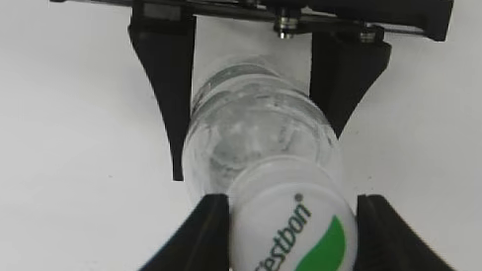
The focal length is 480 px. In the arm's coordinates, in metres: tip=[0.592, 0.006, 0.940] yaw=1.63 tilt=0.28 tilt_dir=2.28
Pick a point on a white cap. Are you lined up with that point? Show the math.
White cap: pixel (292, 225)
Going straight down, the gripper lands at: (293, 233)
Offset right in the image ~ -0.003 m
Offset up in the image ~ 0.007 m
Image right, in the arm's axes = (cos(yaw), sin(yaw)) = (cos(1.63), sin(1.63)) = (-0.059, 0.998)
Image up, in the arm's axes = (-sin(yaw), cos(yaw)) = (-0.998, -0.059)
Move = offset right * image right + offset up * image up = -0.003 * (-0.059, 0.998) + 0.007 * (-0.998, -0.059) = (-0.007, -0.003) m
Target = tip + move = (0.592, 0.006) + (-0.007, -0.003) = (0.585, 0.003) m
Length of the move = sqrt((-0.007)**2 + (-0.003)**2) = 0.008 m
Lined up (within 0.02 m)? 0.008 < 0.02, so yes
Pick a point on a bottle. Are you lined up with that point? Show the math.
Bottle: pixel (260, 145)
Going straight down, the gripper lands at: (293, 233)
Offset right in the image ~ -0.001 m
Offset up in the image ~ 0.012 m
Image right, in the arm's axes = (cos(yaw), sin(yaw)) = (cos(1.63), sin(1.63)) = (-0.059, 0.998)
Image up, in the arm's axes = (-sin(yaw), cos(yaw)) = (-0.998, -0.059)
Move = offset right * image right + offset up * image up = -0.001 * (-0.059, 0.998) + 0.012 * (-0.998, -0.059) = (-0.012, -0.002) m
Target = tip + move = (0.592, 0.006) + (-0.012, -0.002) = (0.580, 0.004) m
Length of the move = sqrt((-0.012)**2 + (-0.002)**2) = 0.012 m
Lined up (within 0.02 m)? 0.012 < 0.02, so yes
